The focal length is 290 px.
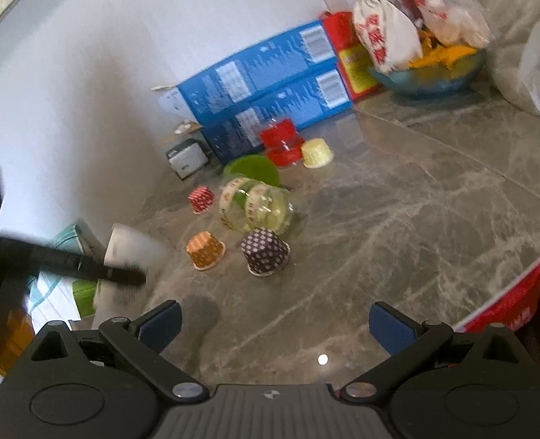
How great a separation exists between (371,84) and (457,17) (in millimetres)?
283

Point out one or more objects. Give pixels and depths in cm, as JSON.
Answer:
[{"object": "tipped green cup", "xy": [254, 170], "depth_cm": 40.6}, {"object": "grey marble table", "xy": [418, 215], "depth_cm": 26.7}, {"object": "fallen jar", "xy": [256, 209], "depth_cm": 32.7}]

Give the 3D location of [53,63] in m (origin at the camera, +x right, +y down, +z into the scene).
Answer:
(-0.659, -0.484, 0.622)

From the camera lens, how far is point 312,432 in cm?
4.2

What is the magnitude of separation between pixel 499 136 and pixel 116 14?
93.7 cm

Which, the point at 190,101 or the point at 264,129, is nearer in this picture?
the point at 264,129

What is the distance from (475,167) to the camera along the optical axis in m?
0.28

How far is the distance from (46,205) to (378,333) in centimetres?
110.0

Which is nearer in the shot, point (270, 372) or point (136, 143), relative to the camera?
point (270, 372)

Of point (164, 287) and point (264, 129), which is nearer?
point (164, 287)

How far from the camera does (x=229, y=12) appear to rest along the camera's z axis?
2.228 ft

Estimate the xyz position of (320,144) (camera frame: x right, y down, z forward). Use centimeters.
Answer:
(7.6, -11.4, 43.4)

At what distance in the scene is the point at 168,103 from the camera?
1.773 ft

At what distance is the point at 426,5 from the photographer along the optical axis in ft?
1.15

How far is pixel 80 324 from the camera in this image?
1.669ft

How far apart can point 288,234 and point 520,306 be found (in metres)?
0.26

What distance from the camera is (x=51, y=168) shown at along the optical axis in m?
0.77

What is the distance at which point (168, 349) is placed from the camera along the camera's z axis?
0.934ft
